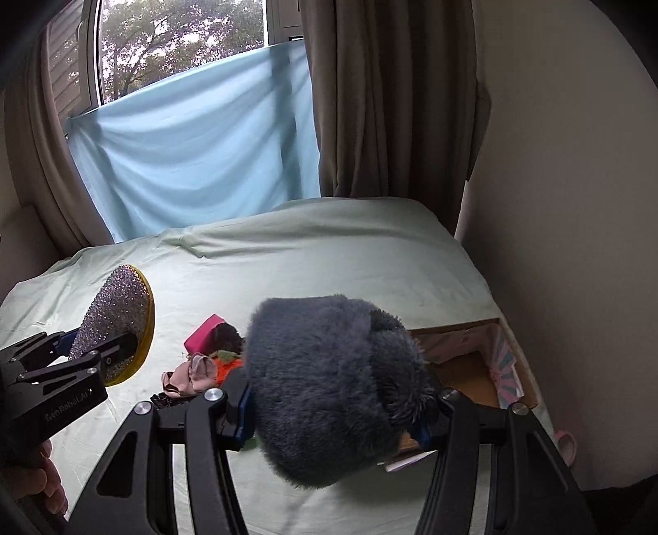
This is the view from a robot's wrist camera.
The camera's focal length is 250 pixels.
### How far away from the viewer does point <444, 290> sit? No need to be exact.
approximately 0.54 metres

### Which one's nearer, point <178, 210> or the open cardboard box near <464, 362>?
the open cardboard box near <464, 362>

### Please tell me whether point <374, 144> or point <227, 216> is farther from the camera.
point <227, 216>

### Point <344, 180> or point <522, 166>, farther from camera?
point <344, 180>

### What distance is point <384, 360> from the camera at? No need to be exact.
approximately 0.07 metres

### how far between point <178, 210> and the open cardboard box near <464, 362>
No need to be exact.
approximately 1.24 metres

